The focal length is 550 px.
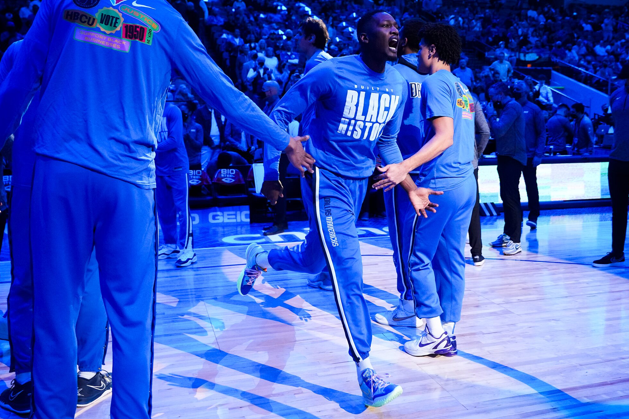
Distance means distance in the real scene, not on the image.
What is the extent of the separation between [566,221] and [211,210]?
5121 mm

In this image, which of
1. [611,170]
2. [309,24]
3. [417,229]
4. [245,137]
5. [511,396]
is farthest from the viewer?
[245,137]

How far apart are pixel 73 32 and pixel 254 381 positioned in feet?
6.34

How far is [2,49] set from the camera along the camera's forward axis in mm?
12451

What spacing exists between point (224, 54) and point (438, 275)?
11714 mm

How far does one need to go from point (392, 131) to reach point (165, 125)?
250 cm

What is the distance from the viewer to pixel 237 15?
1707cm

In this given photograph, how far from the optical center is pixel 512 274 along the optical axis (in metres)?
5.10

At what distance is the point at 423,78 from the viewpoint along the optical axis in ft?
11.3

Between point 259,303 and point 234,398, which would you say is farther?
point 259,303

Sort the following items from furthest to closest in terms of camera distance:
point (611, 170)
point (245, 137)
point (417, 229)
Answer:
1. point (245, 137)
2. point (611, 170)
3. point (417, 229)

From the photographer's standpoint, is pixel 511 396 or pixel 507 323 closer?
pixel 511 396

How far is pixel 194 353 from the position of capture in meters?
3.32

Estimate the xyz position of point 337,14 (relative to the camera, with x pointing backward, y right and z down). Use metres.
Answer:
(-20.36, 0.86, -7.17)

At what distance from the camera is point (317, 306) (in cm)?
425

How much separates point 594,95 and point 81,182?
19.3 metres

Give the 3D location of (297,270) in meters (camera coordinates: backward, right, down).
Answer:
(-3.34, -0.10, 0.37)

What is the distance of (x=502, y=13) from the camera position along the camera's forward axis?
25.9 m

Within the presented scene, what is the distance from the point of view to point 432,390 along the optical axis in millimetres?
2810

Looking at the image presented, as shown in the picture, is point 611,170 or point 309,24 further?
point 611,170

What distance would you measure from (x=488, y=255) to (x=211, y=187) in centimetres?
409

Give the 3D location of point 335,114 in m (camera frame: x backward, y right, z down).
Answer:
(-2.75, 0.11, -0.48)

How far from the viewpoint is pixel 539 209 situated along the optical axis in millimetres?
7686
